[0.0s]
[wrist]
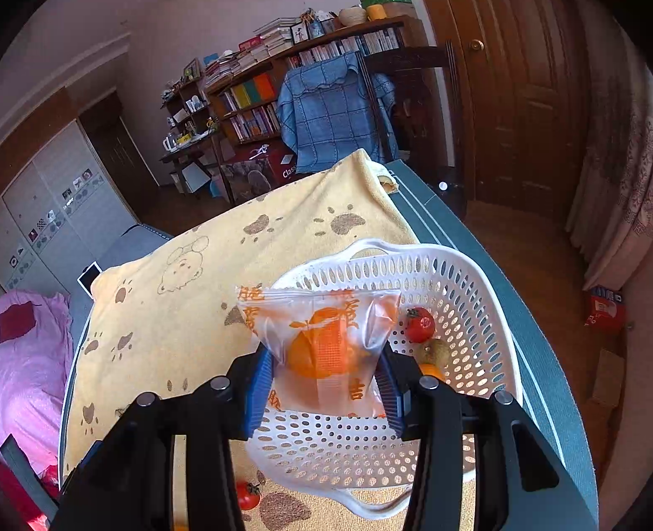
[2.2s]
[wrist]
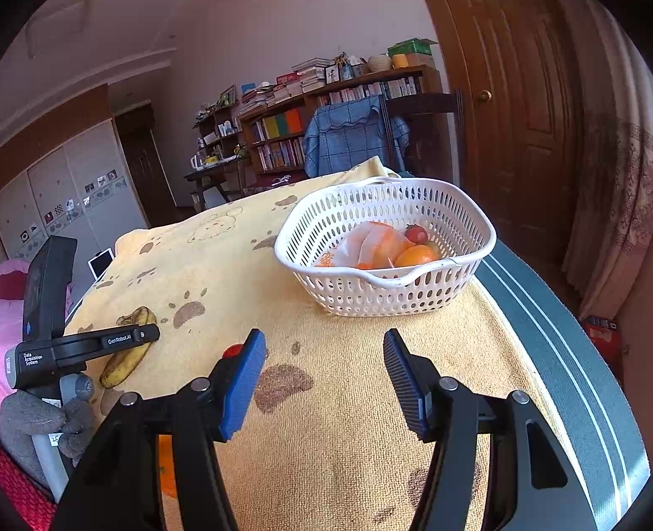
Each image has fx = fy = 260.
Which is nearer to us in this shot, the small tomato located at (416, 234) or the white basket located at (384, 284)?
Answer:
white basket
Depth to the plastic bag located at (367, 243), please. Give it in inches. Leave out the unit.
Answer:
8.6
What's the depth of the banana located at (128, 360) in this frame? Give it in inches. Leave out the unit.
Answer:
7.5
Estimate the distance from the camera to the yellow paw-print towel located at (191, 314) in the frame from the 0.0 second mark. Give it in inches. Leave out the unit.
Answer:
11.9
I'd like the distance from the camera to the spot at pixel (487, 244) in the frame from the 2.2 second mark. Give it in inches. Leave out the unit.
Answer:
5.6
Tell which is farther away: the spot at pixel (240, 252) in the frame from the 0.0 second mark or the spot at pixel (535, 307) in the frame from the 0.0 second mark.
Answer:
spot at pixel (535, 307) in the frame from the 0.0 second mark
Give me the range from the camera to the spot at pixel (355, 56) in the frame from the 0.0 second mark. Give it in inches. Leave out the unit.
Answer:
31.2
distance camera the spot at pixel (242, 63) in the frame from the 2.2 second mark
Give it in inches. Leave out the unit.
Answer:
70.8
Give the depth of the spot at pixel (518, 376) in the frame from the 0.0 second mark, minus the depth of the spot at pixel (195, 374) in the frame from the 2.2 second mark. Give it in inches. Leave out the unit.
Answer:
-3.4
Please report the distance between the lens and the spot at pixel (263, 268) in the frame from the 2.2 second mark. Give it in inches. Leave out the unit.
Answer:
11.8
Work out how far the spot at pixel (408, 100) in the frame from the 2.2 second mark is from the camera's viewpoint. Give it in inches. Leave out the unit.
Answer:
37.6
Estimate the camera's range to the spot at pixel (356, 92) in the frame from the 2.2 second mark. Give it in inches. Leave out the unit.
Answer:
49.6
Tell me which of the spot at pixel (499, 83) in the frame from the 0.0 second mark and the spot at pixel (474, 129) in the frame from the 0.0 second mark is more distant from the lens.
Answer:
spot at pixel (474, 129) in the frame from the 0.0 second mark
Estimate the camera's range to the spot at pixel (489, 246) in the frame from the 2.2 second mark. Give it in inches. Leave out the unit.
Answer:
5.5
